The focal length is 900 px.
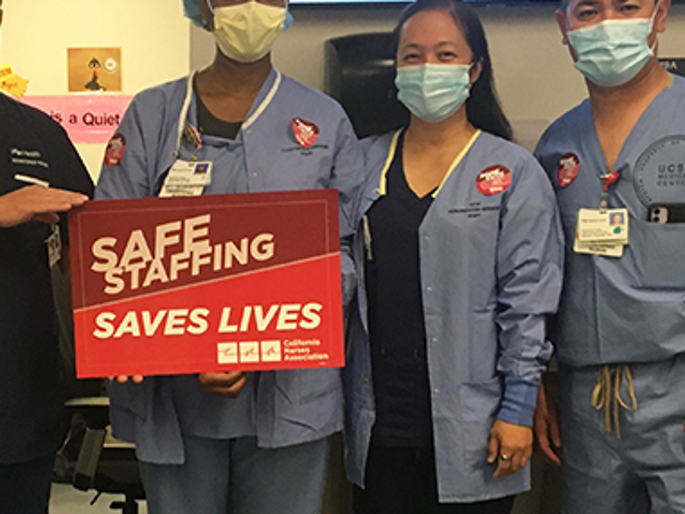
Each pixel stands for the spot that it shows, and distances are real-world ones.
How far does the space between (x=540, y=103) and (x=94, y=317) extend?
1.57 m

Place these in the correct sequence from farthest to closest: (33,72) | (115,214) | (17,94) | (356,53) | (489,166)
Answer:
(33,72) → (17,94) → (356,53) → (489,166) → (115,214)

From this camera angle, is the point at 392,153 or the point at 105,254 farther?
the point at 392,153

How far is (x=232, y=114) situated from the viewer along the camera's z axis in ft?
5.88

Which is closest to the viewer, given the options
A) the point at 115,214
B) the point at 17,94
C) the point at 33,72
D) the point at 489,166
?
the point at 115,214

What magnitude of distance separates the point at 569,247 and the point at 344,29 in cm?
94

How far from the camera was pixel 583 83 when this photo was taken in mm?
2702

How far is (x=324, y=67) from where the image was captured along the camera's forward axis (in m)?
2.51

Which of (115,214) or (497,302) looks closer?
(115,214)

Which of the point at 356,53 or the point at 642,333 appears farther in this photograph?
the point at 356,53

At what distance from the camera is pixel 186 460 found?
1767 mm

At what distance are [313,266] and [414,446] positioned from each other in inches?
18.3

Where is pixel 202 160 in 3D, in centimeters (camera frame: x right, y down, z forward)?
(-27, -19, 174)

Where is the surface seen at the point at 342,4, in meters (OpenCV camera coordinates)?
(0.00, -0.69, 2.47)

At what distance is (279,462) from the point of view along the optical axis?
1787 millimetres

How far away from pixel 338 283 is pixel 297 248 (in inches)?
3.8

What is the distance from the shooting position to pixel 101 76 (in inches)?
263

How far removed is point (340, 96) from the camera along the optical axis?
229 cm

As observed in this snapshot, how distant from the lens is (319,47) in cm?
252

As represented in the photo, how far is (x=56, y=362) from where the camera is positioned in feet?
5.58

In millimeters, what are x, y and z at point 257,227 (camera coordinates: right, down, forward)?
(-152, -53, 1609)

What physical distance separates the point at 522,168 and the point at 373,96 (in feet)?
1.71

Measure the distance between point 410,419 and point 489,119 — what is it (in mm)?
644
